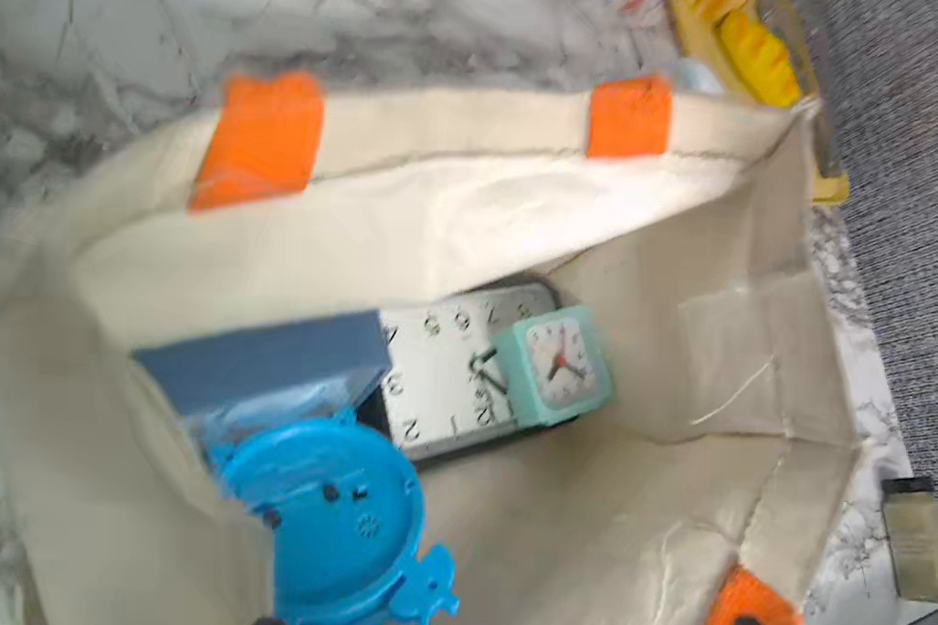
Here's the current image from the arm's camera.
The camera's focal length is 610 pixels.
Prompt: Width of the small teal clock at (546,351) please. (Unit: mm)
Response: roughly 65 millimetres

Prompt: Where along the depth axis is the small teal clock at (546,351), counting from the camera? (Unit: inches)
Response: roughly 15.1 inches

